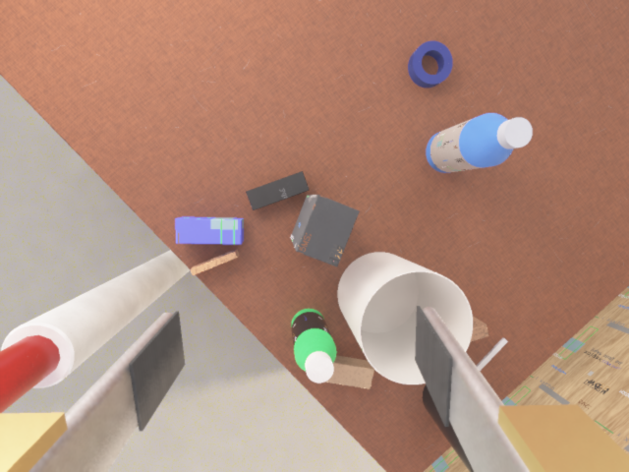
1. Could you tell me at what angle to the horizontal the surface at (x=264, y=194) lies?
0°
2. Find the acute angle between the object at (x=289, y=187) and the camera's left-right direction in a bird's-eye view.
20°
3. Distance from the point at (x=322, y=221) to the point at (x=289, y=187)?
13 cm
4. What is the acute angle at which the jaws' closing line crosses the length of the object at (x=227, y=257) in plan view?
20°
